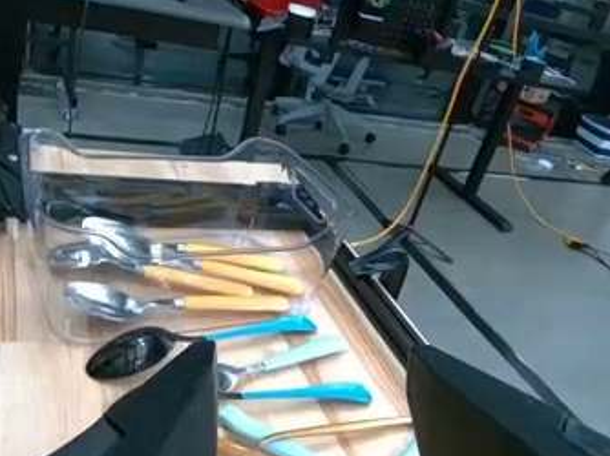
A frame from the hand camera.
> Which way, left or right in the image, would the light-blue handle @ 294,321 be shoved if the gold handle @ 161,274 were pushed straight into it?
right
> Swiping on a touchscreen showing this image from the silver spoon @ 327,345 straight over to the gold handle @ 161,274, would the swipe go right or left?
left
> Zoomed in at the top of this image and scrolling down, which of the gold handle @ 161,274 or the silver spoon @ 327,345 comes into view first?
the gold handle
